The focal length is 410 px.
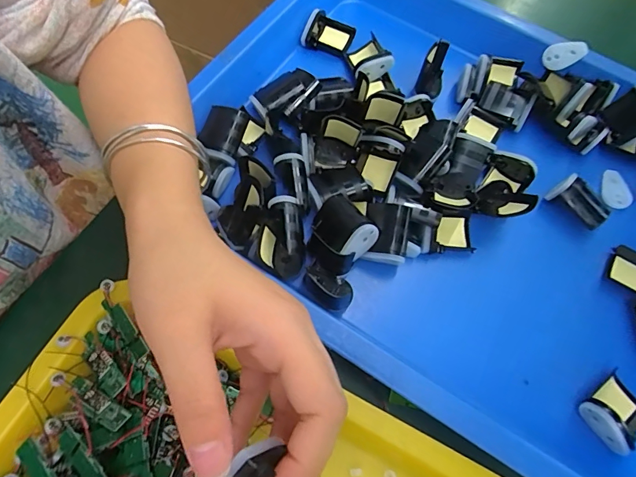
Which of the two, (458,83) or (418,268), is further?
(458,83)

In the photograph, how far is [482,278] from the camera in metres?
0.32

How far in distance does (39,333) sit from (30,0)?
199 mm

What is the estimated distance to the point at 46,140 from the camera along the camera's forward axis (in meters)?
0.27

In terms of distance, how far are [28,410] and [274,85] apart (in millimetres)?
276

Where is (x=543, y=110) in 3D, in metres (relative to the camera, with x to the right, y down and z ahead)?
(0.194, -0.111, 0.354)

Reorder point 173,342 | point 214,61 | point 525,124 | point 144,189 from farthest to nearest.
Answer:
point 525,124 → point 214,61 → point 144,189 → point 173,342

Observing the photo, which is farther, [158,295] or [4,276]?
[4,276]

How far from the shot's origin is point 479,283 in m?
0.32

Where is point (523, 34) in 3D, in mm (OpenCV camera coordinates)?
(183, -182, 365)

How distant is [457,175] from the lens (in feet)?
1.06

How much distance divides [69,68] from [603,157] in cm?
41.9

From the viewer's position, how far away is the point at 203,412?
0.459 feet

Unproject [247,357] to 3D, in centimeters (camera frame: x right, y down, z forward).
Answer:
(-3.4, 5.7, 19.7)

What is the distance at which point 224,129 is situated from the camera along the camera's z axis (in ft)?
1.01

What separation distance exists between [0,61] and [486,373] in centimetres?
35.9

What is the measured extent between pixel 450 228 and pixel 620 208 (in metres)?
0.14

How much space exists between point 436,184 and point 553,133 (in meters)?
0.13

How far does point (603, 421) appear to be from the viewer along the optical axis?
259 millimetres

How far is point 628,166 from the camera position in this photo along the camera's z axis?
352 millimetres

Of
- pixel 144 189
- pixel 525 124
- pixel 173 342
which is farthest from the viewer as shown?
pixel 525 124

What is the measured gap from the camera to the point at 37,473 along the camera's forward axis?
0.21 metres

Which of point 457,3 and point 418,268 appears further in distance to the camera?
point 457,3
